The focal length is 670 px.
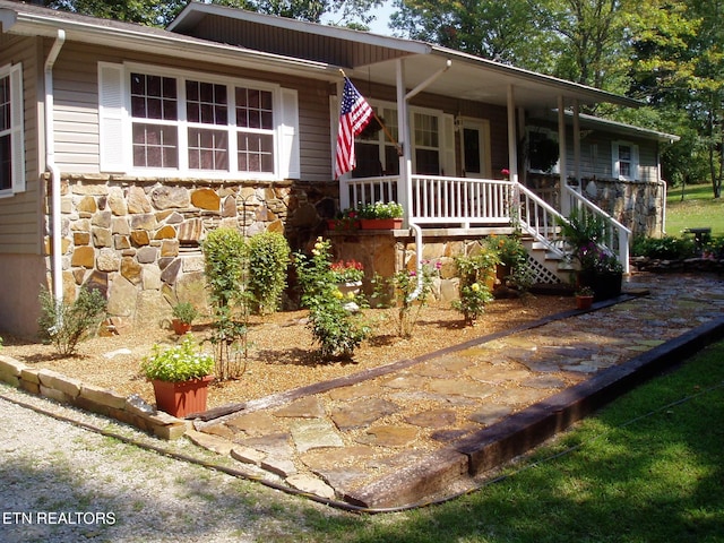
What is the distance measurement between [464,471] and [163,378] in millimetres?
2253

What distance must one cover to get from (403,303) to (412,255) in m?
2.32

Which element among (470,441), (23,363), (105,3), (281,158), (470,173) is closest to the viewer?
(470,441)

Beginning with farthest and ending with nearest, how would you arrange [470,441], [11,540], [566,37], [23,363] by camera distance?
[566,37] > [23,363] > [470,441] > [11,540]

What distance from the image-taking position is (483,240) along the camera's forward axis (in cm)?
1069

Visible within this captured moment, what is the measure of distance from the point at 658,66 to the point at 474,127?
1314 centimetres

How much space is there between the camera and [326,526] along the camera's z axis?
3297 mm

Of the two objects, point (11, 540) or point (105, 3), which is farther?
point (105, 3)

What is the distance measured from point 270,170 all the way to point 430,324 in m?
3.69

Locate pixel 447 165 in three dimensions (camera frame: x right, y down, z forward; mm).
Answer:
(1724, -2136, 13578)

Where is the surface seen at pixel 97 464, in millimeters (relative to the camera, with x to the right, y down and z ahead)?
(-1654, 1208, 4211)

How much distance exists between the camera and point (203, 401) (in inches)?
196

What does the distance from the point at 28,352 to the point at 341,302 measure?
3.69 m

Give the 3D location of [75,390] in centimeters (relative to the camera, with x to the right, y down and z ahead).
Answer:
(-238, 99, 559)

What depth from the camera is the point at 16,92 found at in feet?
28.1

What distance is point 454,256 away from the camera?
10.4 metres

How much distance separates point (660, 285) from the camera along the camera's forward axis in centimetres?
1157

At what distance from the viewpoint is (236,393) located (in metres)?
5.48

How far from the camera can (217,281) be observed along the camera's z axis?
6812 mm

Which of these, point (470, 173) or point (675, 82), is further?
point (675, 82)

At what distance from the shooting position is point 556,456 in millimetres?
4195

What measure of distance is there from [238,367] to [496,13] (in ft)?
77.0
